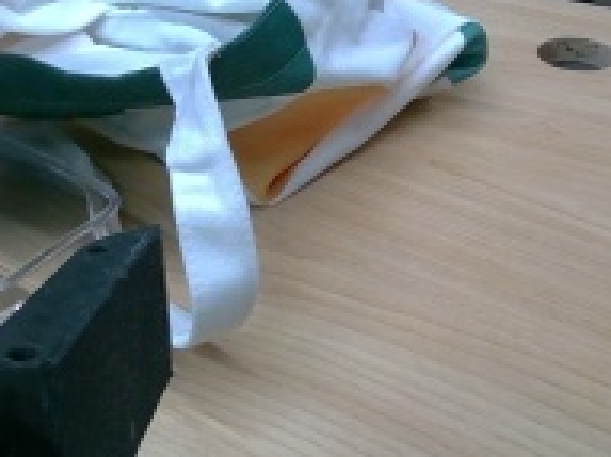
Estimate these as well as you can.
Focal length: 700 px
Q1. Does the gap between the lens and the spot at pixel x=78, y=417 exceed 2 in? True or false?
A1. True.

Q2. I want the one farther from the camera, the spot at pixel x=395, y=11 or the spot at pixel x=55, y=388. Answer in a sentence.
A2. Of the spot at pixel x=395, y=11 and the spot at pixel x=55, y=388, the more distant from the viewpoint is the spot at pixel x=395, y=11.

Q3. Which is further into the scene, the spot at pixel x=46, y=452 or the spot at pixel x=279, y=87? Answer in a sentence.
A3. Between the spot at pixel x=279, y=87 and the spot at pixel x=46, y=452, the one that lies farther from the camera is the spot at pixel x=279, y=87.

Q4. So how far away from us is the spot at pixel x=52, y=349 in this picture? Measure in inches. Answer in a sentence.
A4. From where the picture was taken, the spot at pixel x=52, y=349 is about 2.8 in away.

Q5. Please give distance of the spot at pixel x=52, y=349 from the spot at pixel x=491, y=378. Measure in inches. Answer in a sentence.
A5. Going straight from the spot at pixel x=52, y=349 to the spot at pixel x=491, y=378 covers 8.0 in.

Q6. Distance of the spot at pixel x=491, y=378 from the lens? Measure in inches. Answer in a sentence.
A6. The spot at pixel x=491, y=378 sits 9.7 in from the camera.

